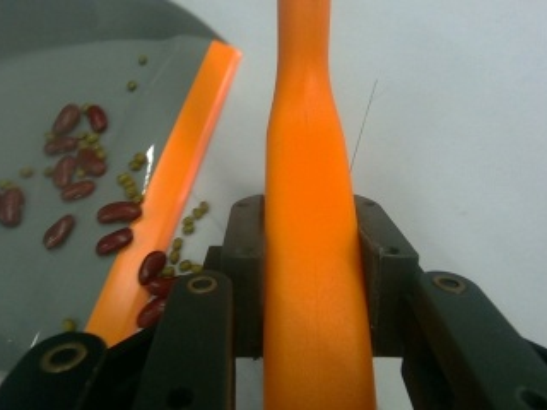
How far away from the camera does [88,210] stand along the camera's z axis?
0.163 meters

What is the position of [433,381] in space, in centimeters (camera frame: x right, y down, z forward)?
(2.8, 3.1, 6.5)

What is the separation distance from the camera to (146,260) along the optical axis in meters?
0.150

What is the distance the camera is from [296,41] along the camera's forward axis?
4.46 inches

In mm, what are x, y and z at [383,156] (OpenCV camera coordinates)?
(53, -24, 180)

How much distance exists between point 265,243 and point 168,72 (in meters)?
0.147

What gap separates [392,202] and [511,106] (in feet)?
0.301

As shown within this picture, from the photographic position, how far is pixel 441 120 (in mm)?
191

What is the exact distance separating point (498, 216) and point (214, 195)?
0.423 feet

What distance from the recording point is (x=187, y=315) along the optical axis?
0.062 meters

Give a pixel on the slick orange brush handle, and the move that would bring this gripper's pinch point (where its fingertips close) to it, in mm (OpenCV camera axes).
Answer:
[310,171], offset (2, -15, -17)

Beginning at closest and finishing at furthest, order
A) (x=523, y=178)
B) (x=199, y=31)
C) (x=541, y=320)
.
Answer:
(x=541, y=320), (x=523, y=178), (x=199, y=31)

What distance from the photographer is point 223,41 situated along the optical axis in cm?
20.9

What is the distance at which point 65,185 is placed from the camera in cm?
16.8

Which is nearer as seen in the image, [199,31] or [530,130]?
[530,130]

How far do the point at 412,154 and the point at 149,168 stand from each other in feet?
0.414

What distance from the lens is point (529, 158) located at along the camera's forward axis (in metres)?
0.183

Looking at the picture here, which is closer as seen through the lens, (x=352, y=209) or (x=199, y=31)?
(x=352, y=209)
